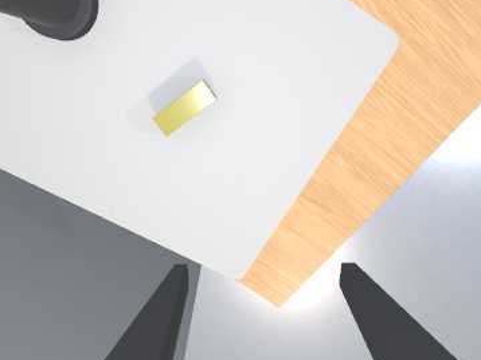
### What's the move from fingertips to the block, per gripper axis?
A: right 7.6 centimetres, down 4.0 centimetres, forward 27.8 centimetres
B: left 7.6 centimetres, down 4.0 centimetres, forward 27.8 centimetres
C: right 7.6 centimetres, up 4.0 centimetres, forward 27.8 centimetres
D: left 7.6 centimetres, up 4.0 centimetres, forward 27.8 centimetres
D

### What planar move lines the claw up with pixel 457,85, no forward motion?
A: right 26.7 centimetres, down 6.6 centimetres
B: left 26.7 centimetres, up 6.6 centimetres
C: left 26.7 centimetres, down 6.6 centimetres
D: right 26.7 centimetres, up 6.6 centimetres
D

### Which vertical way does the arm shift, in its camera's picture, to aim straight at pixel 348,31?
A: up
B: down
A

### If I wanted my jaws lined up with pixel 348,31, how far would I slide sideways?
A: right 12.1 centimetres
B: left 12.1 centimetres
A

